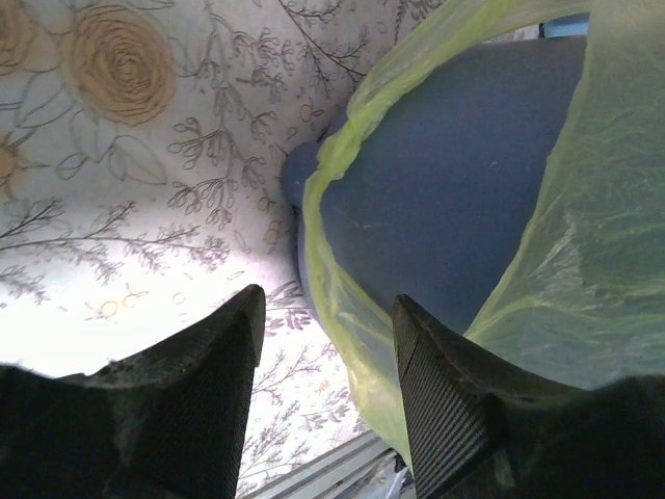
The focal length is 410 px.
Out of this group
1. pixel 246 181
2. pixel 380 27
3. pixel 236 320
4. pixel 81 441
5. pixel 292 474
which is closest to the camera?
pixel 81 441

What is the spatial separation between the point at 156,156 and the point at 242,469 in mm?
215

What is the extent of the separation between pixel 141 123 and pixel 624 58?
0.165 meters

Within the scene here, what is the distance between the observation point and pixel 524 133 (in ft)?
0.474

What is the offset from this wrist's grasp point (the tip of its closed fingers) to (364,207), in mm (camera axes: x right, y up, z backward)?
(16, 38, -35)

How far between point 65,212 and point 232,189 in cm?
7.5

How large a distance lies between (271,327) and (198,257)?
3.04 inches

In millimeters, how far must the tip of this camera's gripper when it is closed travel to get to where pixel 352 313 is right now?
47

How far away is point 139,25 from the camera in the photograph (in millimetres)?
149

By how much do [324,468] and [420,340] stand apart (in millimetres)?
315

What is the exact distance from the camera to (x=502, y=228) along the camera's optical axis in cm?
14.3

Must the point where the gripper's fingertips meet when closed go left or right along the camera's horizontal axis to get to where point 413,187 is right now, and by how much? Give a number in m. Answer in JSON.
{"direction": "right", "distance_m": 0.035}

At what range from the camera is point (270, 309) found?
9.84 inches

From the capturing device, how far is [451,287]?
157mm

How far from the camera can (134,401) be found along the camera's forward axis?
5.3cm

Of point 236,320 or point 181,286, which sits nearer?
point 236,320

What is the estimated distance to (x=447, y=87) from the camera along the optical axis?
0.565 feet

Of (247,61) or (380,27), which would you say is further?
(380,27)

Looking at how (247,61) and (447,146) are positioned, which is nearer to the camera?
(447,146)

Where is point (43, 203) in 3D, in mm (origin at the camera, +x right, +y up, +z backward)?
(-102, 19, -142)

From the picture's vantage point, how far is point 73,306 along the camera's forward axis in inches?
6.28

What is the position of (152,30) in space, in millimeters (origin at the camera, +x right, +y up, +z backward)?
(-69, 86, -153)

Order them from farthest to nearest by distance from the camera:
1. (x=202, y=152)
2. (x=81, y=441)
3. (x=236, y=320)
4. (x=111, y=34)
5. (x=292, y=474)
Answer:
(x=292, y=474)
(x=202, y=152)
(x=111, y=34)
(x=236, y=320)
(x=81, y=441)

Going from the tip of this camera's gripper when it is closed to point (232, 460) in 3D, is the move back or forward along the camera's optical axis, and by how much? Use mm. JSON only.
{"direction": "back", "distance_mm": 44}

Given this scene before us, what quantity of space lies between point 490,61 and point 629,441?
0.170 m

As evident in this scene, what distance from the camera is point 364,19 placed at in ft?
0.791

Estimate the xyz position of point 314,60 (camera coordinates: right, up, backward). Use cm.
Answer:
(-1.0, 10.7, -22.0)
